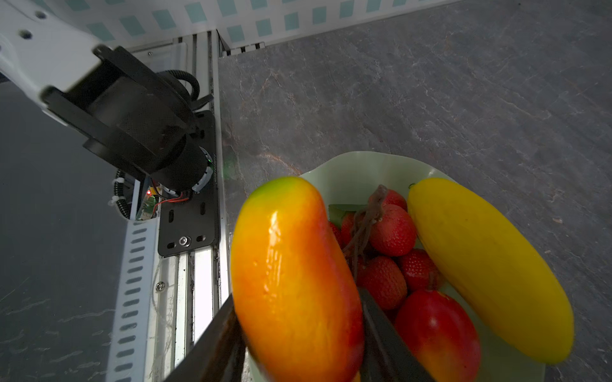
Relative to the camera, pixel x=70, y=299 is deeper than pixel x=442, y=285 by 76 millimeters.
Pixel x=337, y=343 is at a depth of 70 millimeters.
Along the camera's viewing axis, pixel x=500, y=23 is 376 millimeters out.
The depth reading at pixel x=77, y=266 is 259 millimeters.
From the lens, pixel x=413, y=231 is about 171 millimeters away.
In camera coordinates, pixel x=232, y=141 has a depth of 320 millimeters.
